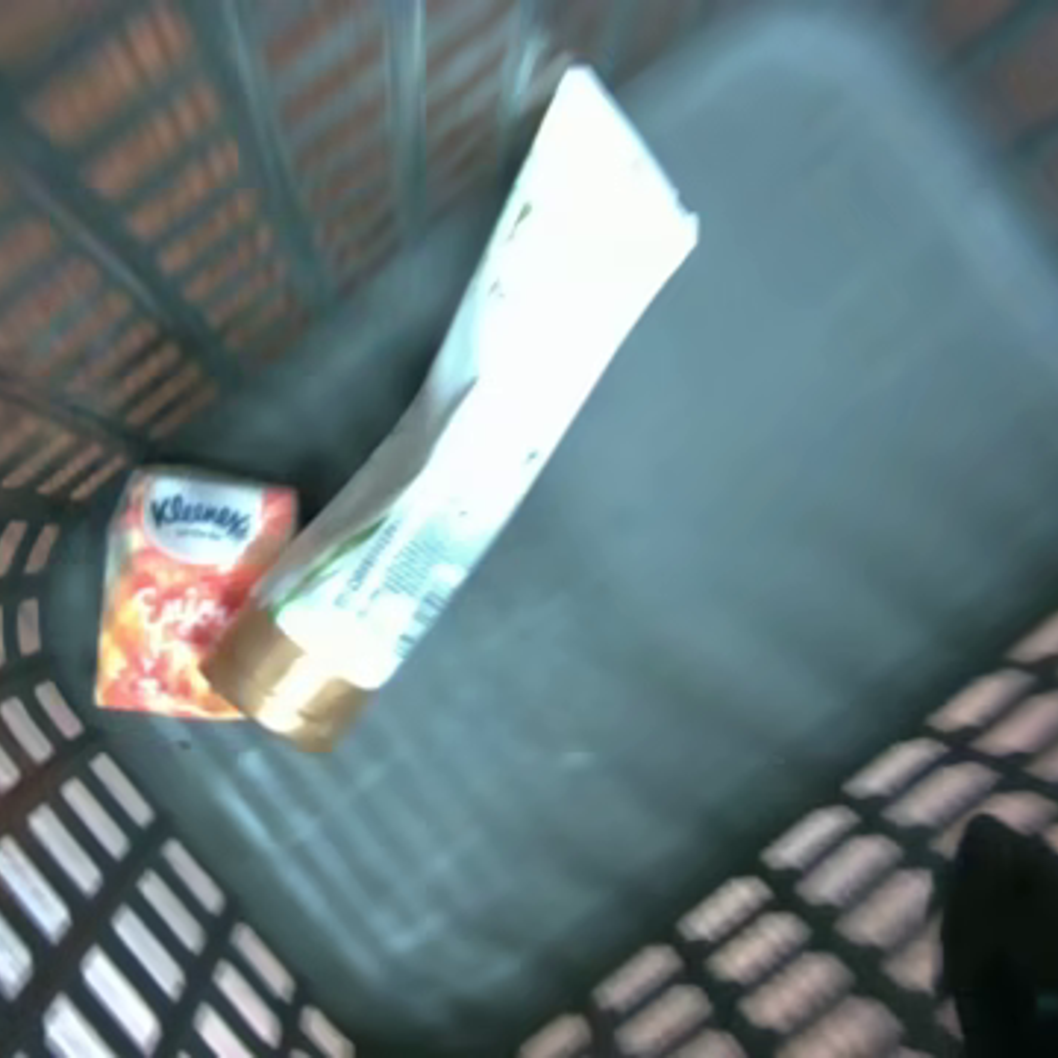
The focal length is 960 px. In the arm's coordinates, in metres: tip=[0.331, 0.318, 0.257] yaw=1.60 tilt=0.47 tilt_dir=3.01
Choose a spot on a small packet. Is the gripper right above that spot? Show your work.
Small packet: at (201, 524)
Going straight down, the gripper lands at: (378, 653)
Offset right in the picture ≈ -0.055 m
Offset up in the picture ≈ 0.037 m
Picture right, in the arm's axes = (cos(yaw), sin(yaw)) = (cos(1.60), sin(1.60)) = (-0.029, 1.000)
Picture up, in the arm's axes = (-sin(yaw), cos(yaw)) = (-1.000, -0.029)
Move = offset right × picture right + offset up × picture up = -0.055 × (-0.029, 1.000) + 0.037 × (-1.000, -0.029) = (-0.035, -0.056) m
Target = tip + move = (0.331, 0.318) + (-0.035, -0.056) = (0.296, 0.262) m
Distance to move = √((-0.035)² + (-0.056)²) = 0.066 m
Lined up (within 0.02 m)? 0.066 ≥ 0.02, so no
